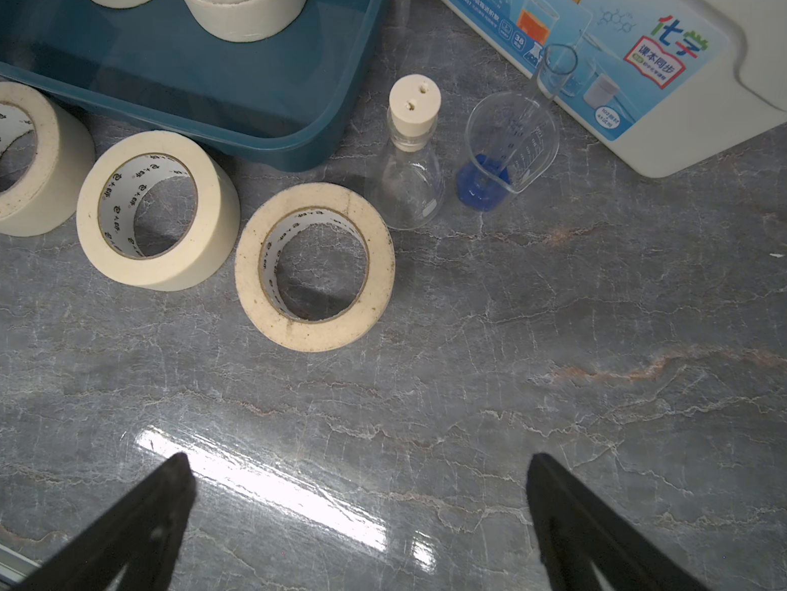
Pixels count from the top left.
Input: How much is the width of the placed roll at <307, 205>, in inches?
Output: 4.6
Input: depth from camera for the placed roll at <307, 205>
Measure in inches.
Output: 10.0
